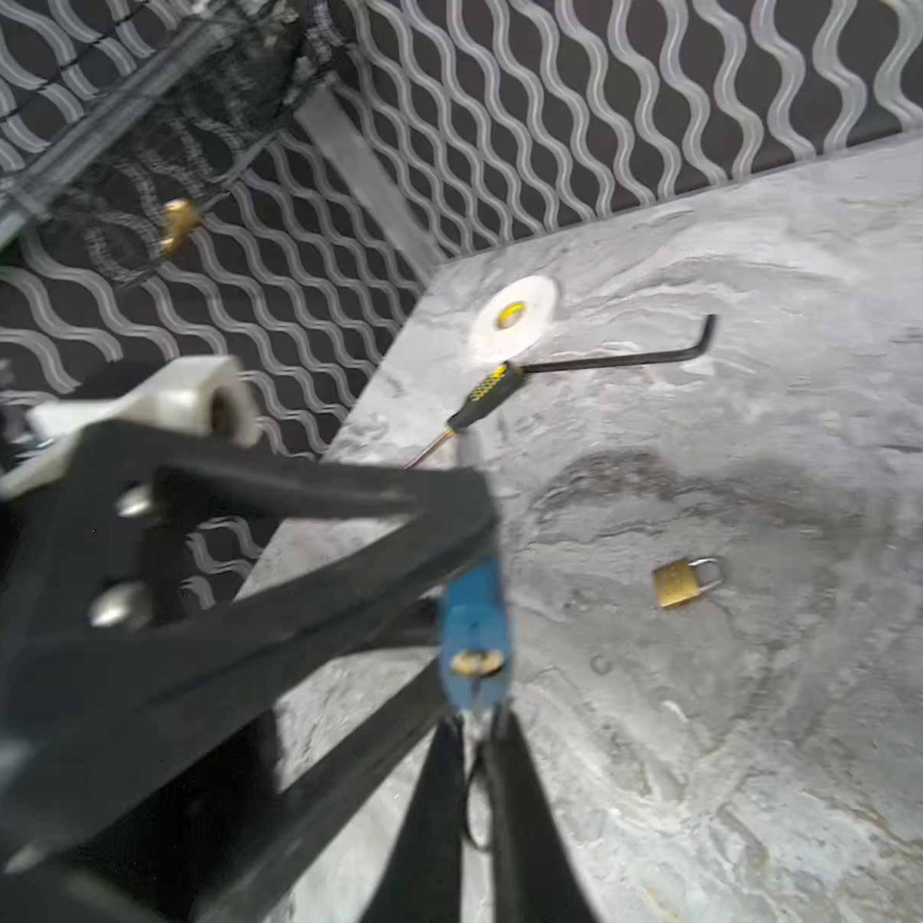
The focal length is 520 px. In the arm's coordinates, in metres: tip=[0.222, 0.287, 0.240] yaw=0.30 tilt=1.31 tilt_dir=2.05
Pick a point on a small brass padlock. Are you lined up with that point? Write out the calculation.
Small brass padlock: pixel (674, 578)
Going straight down, the gripper lands at: (759, 894)
Offset right in the image ≈ 0.007 m, ignoring height (the point only appears left of the landing spot because of the viewpoint)
Offset up in the image ≈ 0.141 m
Image right, in the arm's axes = (cos(yaw), sin(yaw)) = (cos(0.30), sin(0.30)) = (0.955, 0.296)
Image up, in the arm's axes = (-sin(yaw), cos(yaw)) = (-0.296, 0.955)
Move = offset right × image right + offset up × image up = 0.007 × (0.955, 0.296) + 0.141 × (-0.296, 0.955) = (-0.035, 0.137) m
New position = tip + move = (0.222, 0.287) + (-0.035, 0.137) = (0.187, 0.424) m
Length of the move = √((-0.035)² + 0.137²) = 0.141 m
Lined up (within 0.02 m)? 0.141 ≥ 0.02, so no
